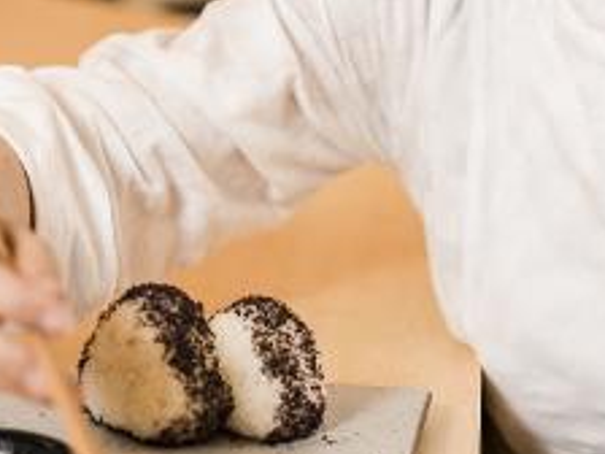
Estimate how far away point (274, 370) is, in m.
1.48
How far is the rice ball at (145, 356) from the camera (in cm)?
147.6
